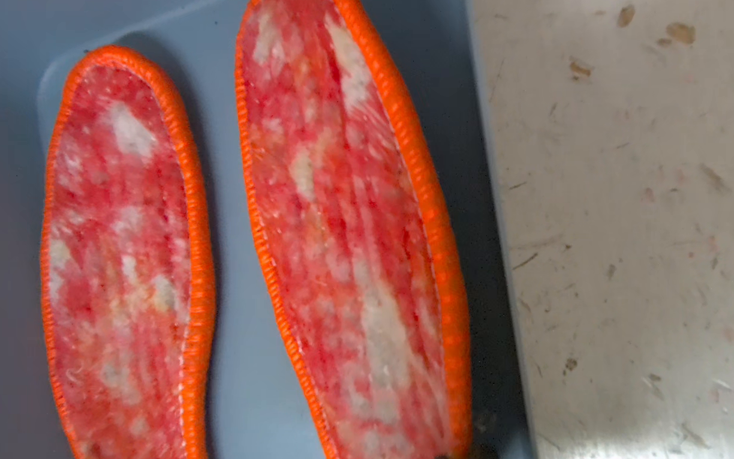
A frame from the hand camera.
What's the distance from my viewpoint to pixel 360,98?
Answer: 10.2 cm
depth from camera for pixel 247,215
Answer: 14.1 cm
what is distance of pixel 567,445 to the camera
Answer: 10.6 cm
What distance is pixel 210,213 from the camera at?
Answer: 14.8 cm
